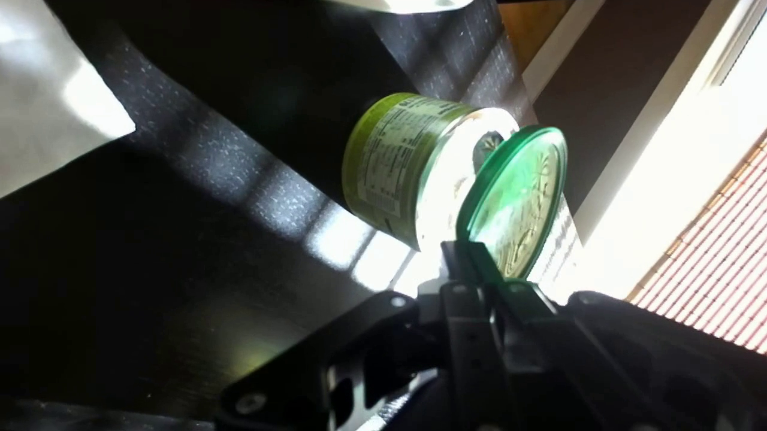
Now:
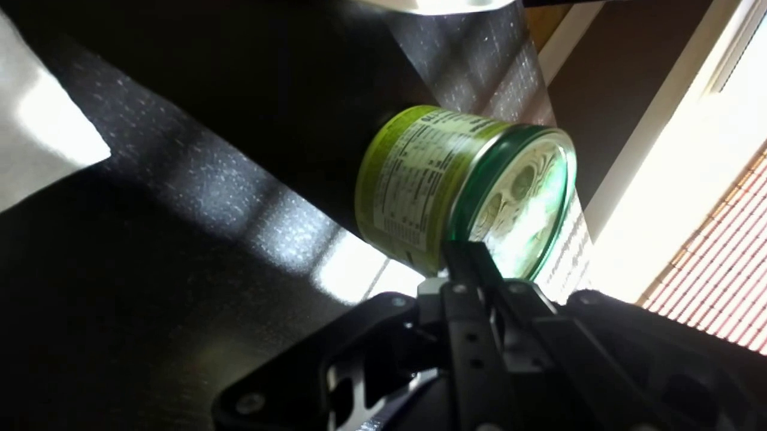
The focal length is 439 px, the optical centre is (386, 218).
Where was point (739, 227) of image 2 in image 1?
[734, 219]
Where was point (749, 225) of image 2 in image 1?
[745, 217]
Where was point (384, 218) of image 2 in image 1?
[366, 190]
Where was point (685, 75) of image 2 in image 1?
[684, 69]
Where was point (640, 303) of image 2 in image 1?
[635, 292]
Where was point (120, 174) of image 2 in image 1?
[142, 145]
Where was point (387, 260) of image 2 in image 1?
[373, 230]
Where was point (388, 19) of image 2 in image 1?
[369, 17]
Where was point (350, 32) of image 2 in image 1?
[336, 28]
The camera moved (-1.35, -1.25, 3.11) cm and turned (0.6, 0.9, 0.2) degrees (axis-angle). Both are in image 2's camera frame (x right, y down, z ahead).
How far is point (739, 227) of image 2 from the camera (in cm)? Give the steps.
Match in image 1: (734, 219)
Lens distortion: small
With the camera's turn undone = (734, 219) rotated by (-0.6, -0.9, -0.2) degrees = (723, 222)
Shift in x = 723 - 739 = -16 px
Pixels from centre = 723 - 386 = 337 px
Depth = (focal length · move right - pixels from centre · move ahead) / shift = (439 · (-1.35) - 337 · 3.11) / (-16) = (-592.65 - 1048.07) / (-16) = -1640.72 / (-16) = 102.5 cm
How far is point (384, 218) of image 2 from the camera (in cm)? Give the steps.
Match in image 1: (366, 190)
Lens distortion: small
With the camera's turn undone = (366, 190) rotated by (-0.6, -0.9, -0.2) degrees = (359, 195)
Shift in x = 359 - 384 = -25 px
Pixels from centre = 359 - 386 = -27 px
Depth = (focal length · move right - pixels from centre · move ahead) / shift = (439 · (-1.35) - (-27) · 3.11) / (-25) = (-592.65 - (-83.97)) / (-25) = -508.68 / (-25) = 20.3 cm
